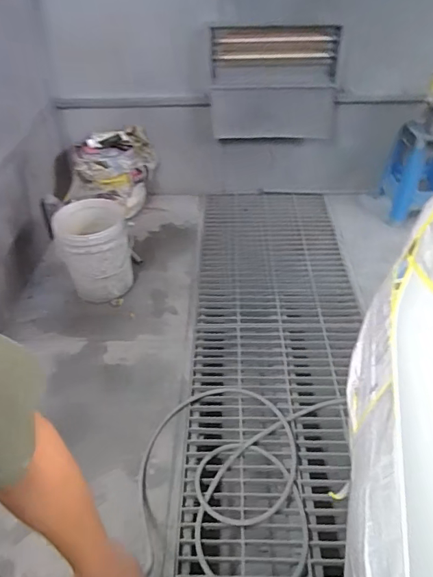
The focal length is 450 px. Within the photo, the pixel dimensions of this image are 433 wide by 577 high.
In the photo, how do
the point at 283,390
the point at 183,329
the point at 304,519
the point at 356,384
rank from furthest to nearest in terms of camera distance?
the point at 183,329 → the point at 283,390 → the point at 304,519 → the point at 356,384

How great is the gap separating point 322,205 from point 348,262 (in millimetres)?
436

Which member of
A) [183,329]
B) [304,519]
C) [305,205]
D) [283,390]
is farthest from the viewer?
[305,205]

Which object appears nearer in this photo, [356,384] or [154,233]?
[356,384]

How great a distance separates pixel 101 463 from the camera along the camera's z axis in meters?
1.36

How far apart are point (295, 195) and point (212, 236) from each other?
1.806 feet

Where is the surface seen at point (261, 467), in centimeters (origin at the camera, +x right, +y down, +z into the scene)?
(13.9, 55.1, 137.6)

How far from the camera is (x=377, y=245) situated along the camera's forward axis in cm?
218.8

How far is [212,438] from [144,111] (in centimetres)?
153.9

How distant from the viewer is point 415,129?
2.21 metres

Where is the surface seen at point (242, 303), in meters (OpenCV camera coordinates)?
(0.110, 0.063, 1.910)

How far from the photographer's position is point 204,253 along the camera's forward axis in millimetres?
2175

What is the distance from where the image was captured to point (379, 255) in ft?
7.07

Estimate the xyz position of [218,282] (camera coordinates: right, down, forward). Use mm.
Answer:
(8, -26, 2025)

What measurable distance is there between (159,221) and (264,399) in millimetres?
1158

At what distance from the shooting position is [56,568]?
1151mm

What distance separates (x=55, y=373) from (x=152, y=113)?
4.280 ft

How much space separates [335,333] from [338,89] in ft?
4.06

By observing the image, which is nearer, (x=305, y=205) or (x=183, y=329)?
(x=183, y=329)

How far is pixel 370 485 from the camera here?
731mm

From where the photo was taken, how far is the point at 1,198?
153.1 centimetres

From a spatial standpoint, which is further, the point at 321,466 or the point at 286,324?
the point at 286,324

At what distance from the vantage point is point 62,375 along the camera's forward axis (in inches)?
62.12
